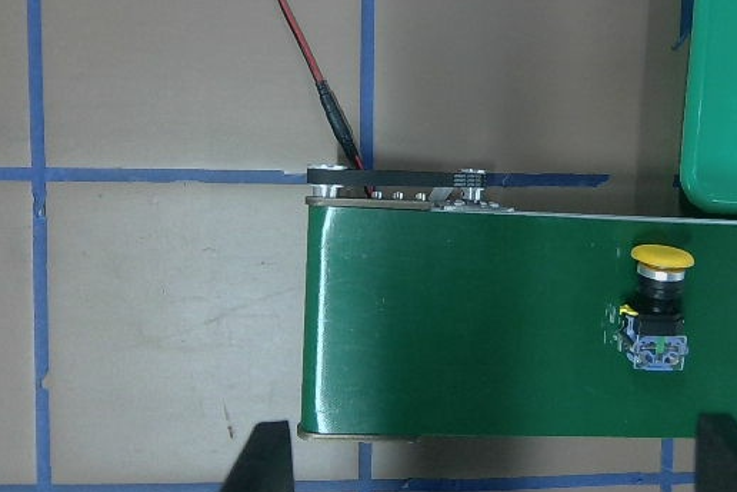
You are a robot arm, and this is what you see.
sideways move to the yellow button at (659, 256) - 12.9 centimeters to the right
